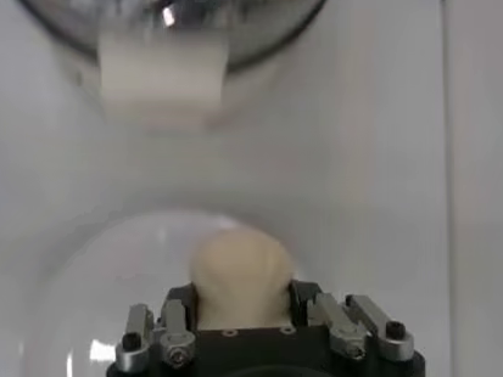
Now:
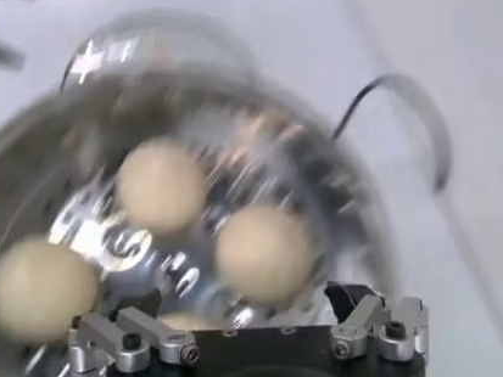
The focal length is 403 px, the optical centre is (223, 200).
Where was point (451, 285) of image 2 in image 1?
[424, 82]
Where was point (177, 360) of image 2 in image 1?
on the gripper
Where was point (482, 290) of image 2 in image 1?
[449, 93]
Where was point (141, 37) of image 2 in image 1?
out of view
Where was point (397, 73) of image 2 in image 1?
out of view
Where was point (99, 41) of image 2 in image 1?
out of view
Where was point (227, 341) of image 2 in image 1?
on the gripper
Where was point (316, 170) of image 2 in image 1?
out of view
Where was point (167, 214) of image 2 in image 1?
out of view
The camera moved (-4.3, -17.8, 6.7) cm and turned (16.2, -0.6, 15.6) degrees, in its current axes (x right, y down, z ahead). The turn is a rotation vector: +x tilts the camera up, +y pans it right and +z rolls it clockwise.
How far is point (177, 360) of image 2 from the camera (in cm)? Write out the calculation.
Match in image 1: it moves with the camera, so can't triangulate
Depth by eye: about 14.2 cm
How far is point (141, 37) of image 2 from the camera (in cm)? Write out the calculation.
Match in image 1: out of view, so can't triangulate
Depth by eye: about 61.0 cm
